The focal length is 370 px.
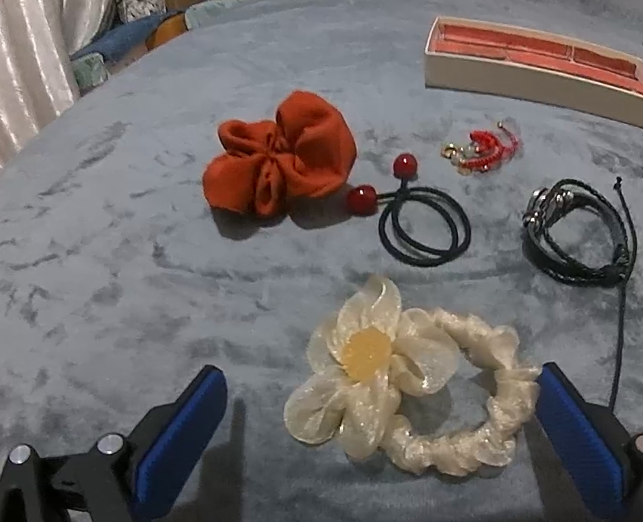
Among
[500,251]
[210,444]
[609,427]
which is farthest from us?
[500,251]

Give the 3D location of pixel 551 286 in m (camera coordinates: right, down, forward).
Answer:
(0.105, 0.012, 0.148)

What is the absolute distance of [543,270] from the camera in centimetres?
15.4

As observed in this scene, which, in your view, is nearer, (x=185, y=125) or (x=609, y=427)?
(x=609, y=427)

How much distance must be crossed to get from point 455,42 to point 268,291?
1.530ft

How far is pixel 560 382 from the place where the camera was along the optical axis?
0.09 meters

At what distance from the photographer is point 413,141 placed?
0.25 meters

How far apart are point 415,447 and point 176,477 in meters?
0.07

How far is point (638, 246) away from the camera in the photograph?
0.501 ft

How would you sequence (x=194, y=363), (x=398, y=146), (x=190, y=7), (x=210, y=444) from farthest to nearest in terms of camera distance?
(x=190, y=7), (x=398, y=146), (x=194, y=363), (x=210, y=444)

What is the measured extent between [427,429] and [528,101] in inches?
12.18

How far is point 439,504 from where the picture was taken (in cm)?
9.8

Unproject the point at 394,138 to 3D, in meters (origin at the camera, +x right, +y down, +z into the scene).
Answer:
(0.050, -0.087, 0.252)

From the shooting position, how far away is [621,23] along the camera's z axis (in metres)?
0.66

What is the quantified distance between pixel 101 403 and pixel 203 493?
2.40 inches

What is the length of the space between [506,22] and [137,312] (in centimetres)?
78.1

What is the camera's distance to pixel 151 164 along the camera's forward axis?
273 millimetres

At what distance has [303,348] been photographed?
149mm

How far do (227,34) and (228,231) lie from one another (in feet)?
1.94

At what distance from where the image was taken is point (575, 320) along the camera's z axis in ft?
0.44

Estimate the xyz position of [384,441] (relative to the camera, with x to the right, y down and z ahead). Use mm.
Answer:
(18, 57, 108)

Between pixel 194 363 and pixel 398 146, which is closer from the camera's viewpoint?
pixel 194 363

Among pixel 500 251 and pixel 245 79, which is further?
pixel 245 79
